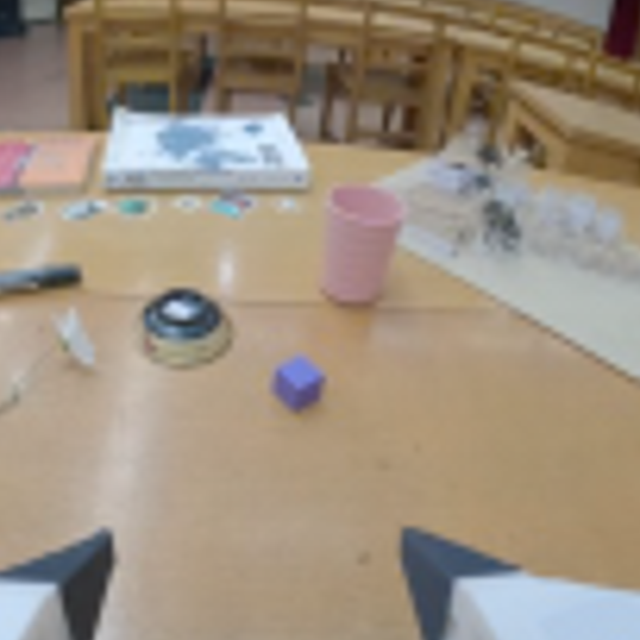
depth from camera for the black marker seen at (21, 285)
a: 23.5cm
b: 49.6cm
=> b: 49.6cm
What's the depth to the spot at pixel (122, 222)?
a: 41.3cm
b: 27.0cm
c: 63.0cm
=> c: 63.0cm
How far away does the book seen at (203, 147) sit from the point where this was shot?
a: 75.6cm
b: 158.1cm
=> a: 75.6cm
